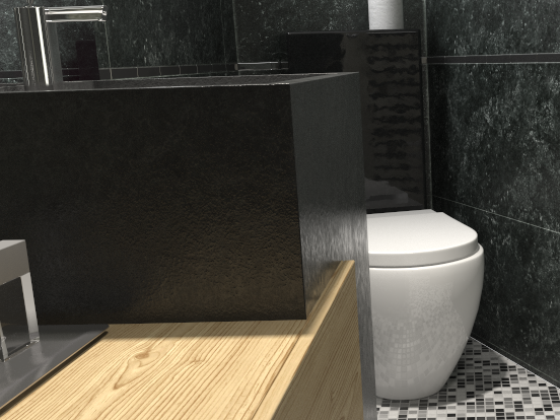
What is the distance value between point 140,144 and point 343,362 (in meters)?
0.46

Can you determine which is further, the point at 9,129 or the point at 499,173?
the point at 499,173

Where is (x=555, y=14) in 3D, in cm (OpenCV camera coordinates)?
(82, -59, 260)

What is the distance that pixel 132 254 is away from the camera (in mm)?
1274

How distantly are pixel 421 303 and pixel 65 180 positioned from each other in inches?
57.9

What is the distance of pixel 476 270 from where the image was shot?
260 centimetres

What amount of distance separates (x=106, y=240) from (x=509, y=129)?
1960 millimetres

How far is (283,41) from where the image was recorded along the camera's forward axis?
3309 mm

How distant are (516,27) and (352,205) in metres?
1.35

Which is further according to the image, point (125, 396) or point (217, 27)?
point (217, 27)

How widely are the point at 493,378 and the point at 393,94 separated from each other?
111cm

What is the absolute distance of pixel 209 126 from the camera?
1.22 meters

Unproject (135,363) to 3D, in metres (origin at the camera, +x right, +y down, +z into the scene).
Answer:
(-0.17, 0.19, 1.12)

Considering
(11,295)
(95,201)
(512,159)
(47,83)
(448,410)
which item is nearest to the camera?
(95,201)

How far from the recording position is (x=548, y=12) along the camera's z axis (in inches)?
104

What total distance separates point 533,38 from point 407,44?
0.62 metres

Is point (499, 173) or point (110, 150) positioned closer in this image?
point (110, 150)

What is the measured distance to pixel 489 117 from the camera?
306 cm

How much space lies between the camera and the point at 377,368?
271cm

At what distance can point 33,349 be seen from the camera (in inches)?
47.3

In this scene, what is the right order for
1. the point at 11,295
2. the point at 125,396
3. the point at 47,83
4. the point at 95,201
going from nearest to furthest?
the point at 125,396
the point at 95,201
the point at 47,83
the point at 11,295

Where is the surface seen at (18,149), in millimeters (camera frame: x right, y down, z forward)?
(-343, -78, 1279)

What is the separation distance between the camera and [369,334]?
1991 mm
